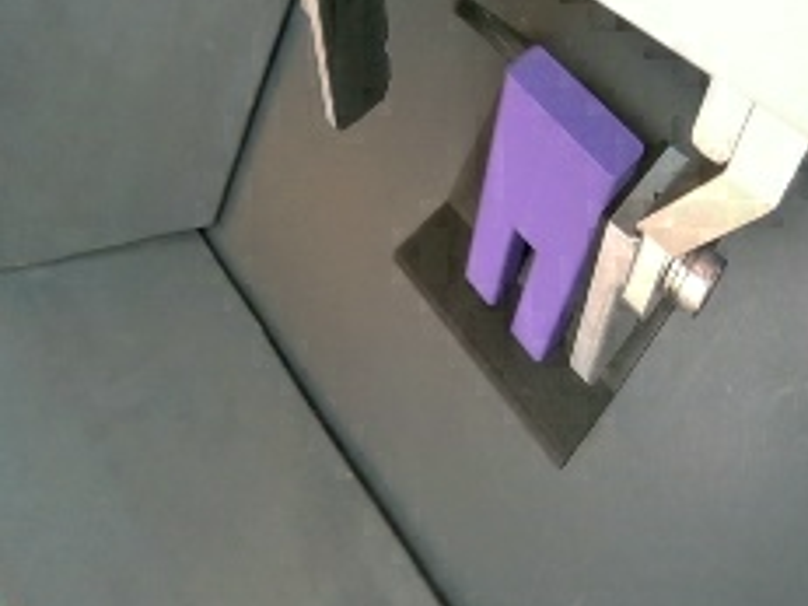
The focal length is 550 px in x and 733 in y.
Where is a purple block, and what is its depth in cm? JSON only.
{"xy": [557, 159], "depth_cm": 20.2}
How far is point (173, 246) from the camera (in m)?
0.422
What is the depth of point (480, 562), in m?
0.326
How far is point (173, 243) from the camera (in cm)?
42.4
